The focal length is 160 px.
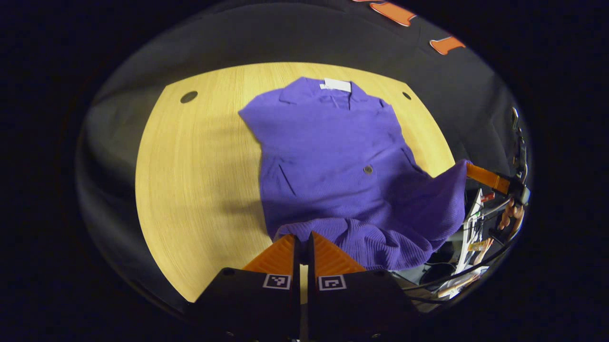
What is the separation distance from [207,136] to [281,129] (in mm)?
179

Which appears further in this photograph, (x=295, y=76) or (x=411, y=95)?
(x=411, y=95)

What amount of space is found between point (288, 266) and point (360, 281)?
0.048m

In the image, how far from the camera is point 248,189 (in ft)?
0.907

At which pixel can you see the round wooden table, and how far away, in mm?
(200,166), 268 mm

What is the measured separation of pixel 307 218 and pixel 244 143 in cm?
21.9

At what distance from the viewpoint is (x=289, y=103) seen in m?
0.363

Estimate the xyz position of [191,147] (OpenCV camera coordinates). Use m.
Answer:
(-0.263, -0.070, 0.275)

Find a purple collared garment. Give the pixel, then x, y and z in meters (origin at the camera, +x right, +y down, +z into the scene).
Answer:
[328,143], at (0.055, -0.080, 0.342)

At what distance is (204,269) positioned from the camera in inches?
7.84

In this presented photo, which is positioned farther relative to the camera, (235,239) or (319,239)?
(235,239)

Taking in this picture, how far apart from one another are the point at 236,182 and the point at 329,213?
193mm

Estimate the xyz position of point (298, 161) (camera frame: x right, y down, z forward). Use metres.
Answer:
(-0.013, -0.029, 0.314)

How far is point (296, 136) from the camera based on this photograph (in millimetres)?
329

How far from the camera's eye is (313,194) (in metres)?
0.294

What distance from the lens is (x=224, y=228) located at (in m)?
0.242

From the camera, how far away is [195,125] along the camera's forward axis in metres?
0.293

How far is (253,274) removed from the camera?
0.066 metres

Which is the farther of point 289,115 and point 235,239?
point 289,115
